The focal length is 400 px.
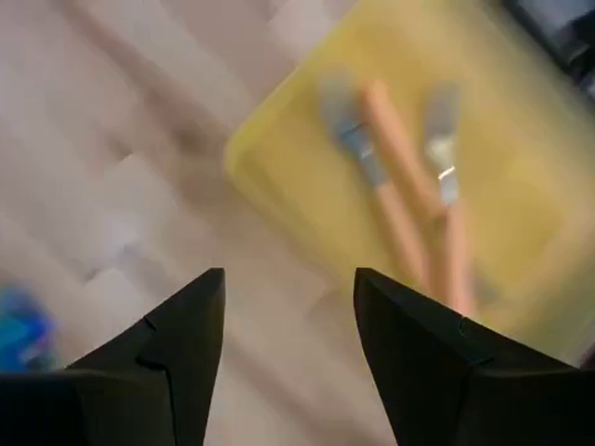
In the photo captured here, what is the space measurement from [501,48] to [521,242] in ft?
0.511

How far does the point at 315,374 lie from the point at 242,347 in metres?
0.061

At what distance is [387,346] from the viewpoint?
8.9cm

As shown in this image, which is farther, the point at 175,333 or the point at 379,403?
the point at 379,403

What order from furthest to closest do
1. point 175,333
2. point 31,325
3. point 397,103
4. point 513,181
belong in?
point 513,181
point 397,103
point 31,325
point 175,333

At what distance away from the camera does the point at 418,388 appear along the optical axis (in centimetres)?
7.7

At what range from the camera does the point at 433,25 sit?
319 millimetres

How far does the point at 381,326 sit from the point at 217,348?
0.124 feet

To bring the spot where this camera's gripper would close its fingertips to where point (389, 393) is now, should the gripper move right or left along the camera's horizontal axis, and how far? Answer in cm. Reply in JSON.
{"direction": "right", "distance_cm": 1.9}

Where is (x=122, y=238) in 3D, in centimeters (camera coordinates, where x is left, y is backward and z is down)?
(12.5, -27.7, 1.1)

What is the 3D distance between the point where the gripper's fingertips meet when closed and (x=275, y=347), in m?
0.211

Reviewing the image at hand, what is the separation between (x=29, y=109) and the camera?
10.22 inches

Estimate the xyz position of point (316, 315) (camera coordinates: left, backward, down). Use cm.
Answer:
(-1.4, -31.2, 7.1)

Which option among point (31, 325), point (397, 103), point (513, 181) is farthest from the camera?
point (513, 181)

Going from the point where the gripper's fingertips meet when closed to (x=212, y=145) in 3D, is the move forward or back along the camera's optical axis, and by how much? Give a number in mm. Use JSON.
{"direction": "forward", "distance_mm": 179}

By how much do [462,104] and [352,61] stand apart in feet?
0.306

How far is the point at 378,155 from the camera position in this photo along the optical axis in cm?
31.2

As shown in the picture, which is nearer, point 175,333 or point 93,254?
point 175,333

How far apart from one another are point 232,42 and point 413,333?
269 millimetres

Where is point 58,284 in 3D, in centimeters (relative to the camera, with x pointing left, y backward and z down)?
(16.7, -26.8, 4.3)

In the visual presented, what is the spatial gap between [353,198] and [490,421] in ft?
0.846

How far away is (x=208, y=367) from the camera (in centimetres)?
8.5

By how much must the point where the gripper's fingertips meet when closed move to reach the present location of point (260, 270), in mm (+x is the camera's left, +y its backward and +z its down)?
(28, -191, 17)

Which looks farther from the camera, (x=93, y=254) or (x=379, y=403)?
(x=379, y=403)

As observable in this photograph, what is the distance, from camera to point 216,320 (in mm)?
90

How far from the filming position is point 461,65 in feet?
1.057

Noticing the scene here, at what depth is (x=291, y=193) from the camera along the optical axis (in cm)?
30.2
